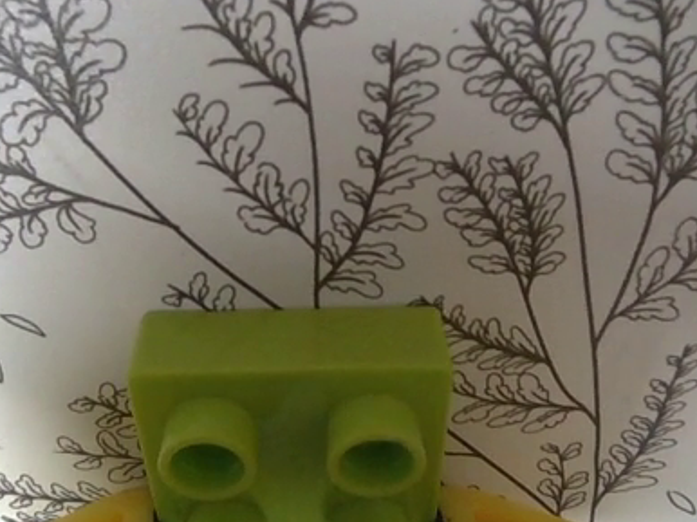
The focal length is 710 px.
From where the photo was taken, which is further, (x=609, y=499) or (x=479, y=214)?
(x=609, y=499)

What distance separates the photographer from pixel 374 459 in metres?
0.071

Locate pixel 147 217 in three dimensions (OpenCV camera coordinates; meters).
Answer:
(-0.019, -0.004, 0.067)

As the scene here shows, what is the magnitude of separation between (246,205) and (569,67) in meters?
0.031

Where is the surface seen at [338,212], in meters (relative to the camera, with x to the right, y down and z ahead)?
(-0.001, -0.005, 0.068)

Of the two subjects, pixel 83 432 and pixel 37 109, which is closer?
pixel 37 109

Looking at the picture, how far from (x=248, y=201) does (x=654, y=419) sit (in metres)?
0.056

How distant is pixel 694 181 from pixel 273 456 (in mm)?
49

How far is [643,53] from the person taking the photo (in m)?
0.061

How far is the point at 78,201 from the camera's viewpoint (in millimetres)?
65

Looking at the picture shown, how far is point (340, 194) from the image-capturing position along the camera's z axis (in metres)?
0.067

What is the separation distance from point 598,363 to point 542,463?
17 millimetres

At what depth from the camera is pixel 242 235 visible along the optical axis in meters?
0.068

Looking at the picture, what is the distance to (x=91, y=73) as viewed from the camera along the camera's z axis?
58 mm

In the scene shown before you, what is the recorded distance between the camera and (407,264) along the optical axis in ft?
0.235

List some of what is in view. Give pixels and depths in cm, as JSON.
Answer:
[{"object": "light green brick", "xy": [297, 504], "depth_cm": 7.6}]

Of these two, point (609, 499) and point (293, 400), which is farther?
point (609, 499)

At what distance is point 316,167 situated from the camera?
0.213ft
